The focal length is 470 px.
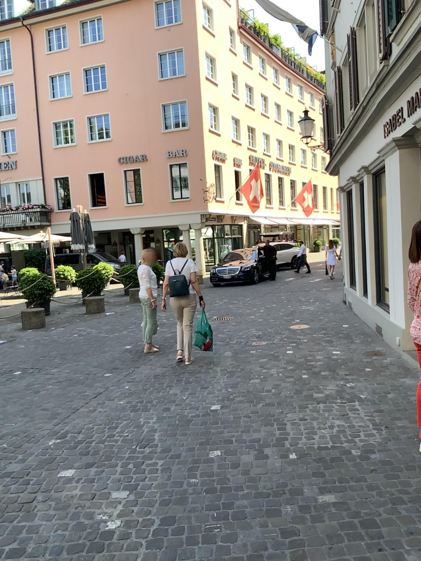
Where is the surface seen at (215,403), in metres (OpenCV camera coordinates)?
(0.03, 1.22, 4.61)

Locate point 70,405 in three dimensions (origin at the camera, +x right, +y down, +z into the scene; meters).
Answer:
(-1.47, 1.32, 4.88)

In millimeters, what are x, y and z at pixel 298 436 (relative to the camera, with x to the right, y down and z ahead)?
(683, 1238, 3684)

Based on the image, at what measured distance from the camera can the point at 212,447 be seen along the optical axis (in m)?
3.62

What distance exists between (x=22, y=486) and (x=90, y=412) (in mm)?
1431

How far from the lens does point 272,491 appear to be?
9.53 feet

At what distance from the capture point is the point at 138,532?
2607 millimetres

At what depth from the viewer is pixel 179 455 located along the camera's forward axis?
352 centimetres

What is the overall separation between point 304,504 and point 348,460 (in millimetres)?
633

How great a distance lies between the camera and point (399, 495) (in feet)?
9.00

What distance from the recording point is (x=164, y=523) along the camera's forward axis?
267cm

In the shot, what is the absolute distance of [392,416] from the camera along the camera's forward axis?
12.9ft

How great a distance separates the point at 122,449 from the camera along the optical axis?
12.2 feet

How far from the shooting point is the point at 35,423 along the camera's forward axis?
4430 millimetres
